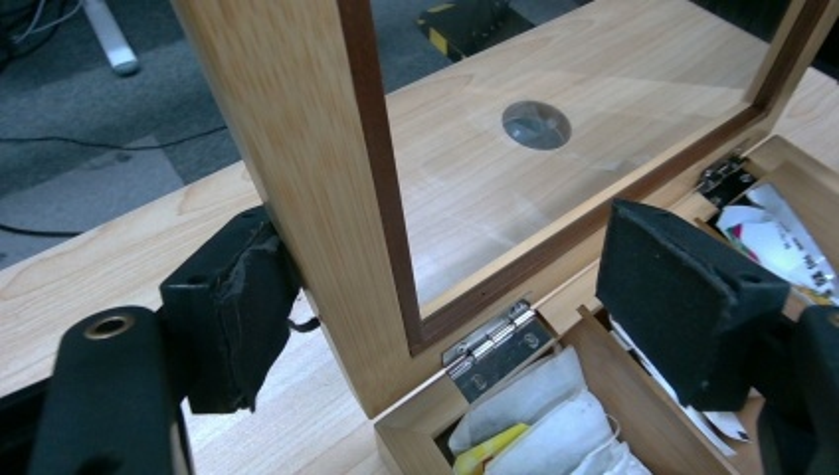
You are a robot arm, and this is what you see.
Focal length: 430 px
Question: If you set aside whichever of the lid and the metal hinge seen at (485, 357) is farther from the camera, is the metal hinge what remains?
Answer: yes

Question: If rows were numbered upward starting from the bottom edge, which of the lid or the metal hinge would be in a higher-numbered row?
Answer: the lid

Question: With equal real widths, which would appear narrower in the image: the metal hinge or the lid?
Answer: the lid

